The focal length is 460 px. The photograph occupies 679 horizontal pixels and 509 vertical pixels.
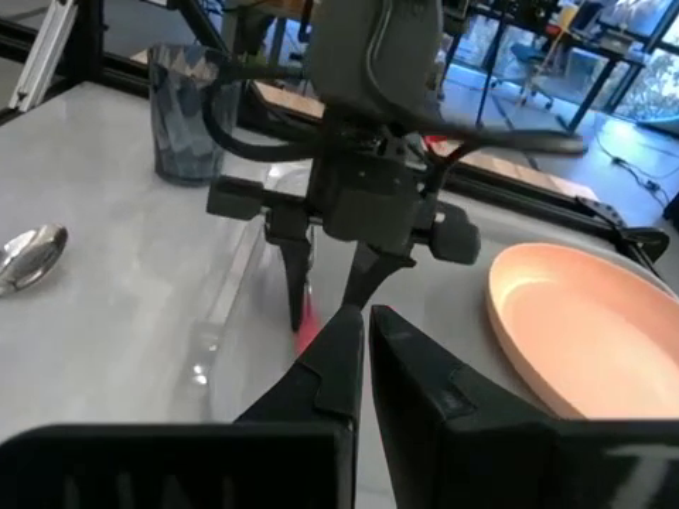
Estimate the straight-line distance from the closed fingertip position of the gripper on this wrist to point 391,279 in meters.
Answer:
0.311

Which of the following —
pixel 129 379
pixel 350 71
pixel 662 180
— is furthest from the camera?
pixel 662 180

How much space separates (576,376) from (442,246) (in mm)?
186

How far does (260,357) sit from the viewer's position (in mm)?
311

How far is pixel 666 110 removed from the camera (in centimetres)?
449.9

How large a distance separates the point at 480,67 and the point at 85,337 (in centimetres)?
467.0

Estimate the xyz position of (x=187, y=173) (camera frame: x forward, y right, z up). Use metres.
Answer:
(0.438, -0.146, 0.078)

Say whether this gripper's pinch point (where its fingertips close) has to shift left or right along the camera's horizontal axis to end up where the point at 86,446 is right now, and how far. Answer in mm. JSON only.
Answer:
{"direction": "left", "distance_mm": 28}

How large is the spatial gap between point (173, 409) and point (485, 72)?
4.682 meters

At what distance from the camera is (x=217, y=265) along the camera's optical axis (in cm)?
37.2

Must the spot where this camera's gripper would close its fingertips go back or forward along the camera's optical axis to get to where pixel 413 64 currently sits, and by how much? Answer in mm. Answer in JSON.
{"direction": "forward", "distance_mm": 92}

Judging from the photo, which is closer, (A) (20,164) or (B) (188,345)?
(B) (188,345)

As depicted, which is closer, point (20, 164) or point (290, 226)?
point (290, 226)

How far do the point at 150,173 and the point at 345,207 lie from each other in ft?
0.954

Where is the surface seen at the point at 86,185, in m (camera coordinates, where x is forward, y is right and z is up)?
(0.405, -0.226, 0.061)

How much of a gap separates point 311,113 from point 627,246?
0.459 m

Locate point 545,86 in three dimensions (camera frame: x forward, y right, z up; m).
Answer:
(4.370, 1.952, 1.592)

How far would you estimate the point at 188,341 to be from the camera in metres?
0.307

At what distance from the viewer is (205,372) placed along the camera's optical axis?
0.292 meters

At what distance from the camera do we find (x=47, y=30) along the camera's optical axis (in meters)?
0.497

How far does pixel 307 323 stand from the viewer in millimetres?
341

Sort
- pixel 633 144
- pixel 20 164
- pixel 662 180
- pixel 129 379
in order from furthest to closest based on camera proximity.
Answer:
1. pixel 633 144
2. pixel 662 180
3. pixel 20 164
4. pixel 129 379

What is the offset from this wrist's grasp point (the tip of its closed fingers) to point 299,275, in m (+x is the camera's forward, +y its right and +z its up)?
(0.190, -0.035, 0.005)

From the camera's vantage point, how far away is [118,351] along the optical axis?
285 mm

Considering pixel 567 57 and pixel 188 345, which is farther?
pixel 567 57

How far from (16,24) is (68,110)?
210 millimetres

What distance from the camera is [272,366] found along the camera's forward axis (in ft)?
1.008
